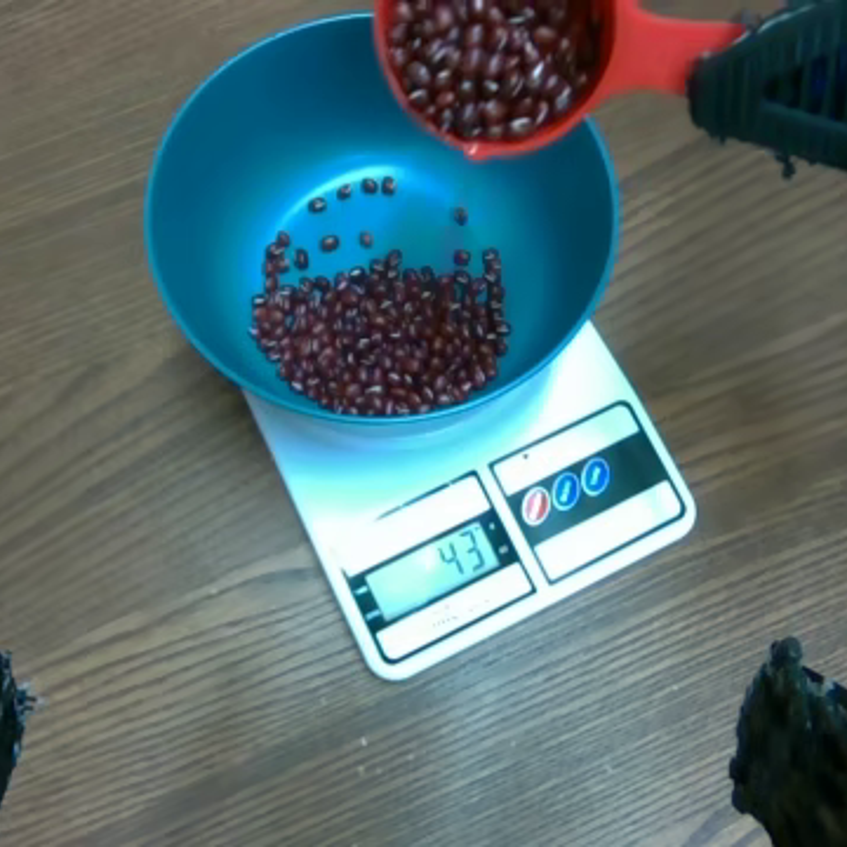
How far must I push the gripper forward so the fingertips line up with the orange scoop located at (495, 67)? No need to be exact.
Around 14 cm
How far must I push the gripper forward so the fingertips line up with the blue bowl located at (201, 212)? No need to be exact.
Around 24 cm
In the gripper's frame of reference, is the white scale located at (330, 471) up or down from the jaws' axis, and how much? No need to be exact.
Down: 9 cm
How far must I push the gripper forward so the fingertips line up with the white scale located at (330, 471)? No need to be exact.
Around 21 cm
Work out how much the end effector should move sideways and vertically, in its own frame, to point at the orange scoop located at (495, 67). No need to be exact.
Right: 3 cm and up: 7 cm
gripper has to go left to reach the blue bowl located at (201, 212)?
Yes
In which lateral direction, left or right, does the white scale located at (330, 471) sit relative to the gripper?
Left
